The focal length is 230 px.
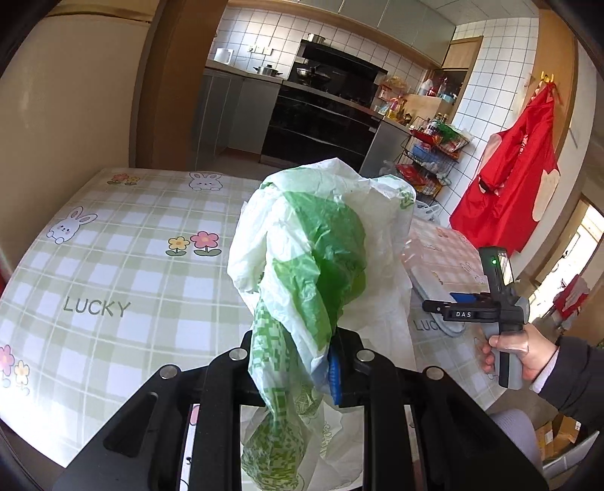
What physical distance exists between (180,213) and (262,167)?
1.714 m

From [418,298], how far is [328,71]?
2.332 metres

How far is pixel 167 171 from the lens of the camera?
439mm

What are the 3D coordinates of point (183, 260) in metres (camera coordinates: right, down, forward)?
(-0.151, 0.012, 0.272)

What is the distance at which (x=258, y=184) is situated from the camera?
509 mm

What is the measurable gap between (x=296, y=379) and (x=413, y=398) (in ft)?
0.153

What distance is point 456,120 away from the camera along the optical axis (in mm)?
1331

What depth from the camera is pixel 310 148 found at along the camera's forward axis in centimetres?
192.2

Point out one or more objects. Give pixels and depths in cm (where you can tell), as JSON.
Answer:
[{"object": "dark oven", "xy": [321, 117], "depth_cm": 174.1}, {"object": "checked tablecloth", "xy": [113, 264], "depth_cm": 22.3}, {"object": "red apron", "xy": [510, 181]}]

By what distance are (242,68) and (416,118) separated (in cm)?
180.5

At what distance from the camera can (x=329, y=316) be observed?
0.087m

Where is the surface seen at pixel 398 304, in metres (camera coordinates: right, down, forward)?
(0.059, 0.032, 0.129)

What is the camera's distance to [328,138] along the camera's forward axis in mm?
1856

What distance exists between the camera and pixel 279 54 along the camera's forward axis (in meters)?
1.748

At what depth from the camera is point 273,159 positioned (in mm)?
1980

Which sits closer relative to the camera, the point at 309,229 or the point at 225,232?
the point at 309,229

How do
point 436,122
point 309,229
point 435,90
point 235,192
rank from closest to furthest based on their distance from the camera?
point 309,229
point 235,192
point 436,122
point 435,90

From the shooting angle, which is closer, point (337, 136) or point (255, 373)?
point (255, 373)
